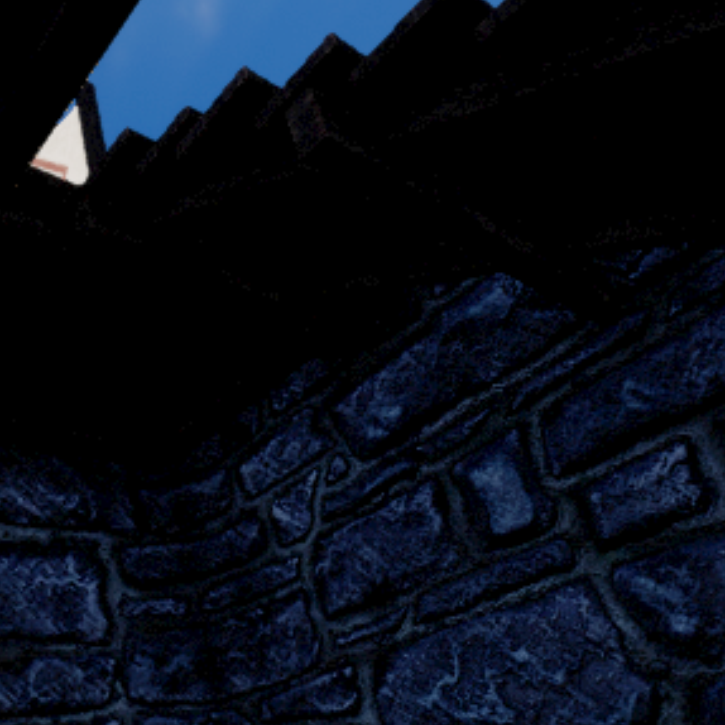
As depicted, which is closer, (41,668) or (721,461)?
(721,461)

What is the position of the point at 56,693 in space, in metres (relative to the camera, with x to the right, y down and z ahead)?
(-1.50, 1.64, 3.61)

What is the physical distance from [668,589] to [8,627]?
2895 mm

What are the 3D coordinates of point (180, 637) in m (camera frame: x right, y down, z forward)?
(-1.02, 1.57, 4.33)

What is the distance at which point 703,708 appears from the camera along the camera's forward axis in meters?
2.94

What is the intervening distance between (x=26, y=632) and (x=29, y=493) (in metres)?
0.81

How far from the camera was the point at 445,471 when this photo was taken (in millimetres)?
3843

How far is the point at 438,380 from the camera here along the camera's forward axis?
13.1 ft

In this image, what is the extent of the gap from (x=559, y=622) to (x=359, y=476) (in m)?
1.23

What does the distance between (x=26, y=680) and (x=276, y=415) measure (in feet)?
6.56

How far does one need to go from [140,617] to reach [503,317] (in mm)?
2462

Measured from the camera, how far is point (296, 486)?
4.41m

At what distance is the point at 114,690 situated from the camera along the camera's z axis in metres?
3.88

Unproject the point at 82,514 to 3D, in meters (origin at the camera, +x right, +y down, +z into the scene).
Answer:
(-1.60, 0.87, 4.36)

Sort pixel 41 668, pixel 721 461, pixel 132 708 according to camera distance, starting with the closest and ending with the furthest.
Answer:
pixel 721 461
pixel 41 668
pixel 132 708

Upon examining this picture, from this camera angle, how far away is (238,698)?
4191 millimetres

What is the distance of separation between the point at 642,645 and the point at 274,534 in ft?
6.53

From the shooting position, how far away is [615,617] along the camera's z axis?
126 inches

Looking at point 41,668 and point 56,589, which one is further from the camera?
point 56,589

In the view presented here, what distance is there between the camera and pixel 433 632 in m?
3.66

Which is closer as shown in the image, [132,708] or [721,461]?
[721,461]

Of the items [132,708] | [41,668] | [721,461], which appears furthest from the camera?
[132,708]

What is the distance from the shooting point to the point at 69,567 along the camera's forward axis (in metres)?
4.09
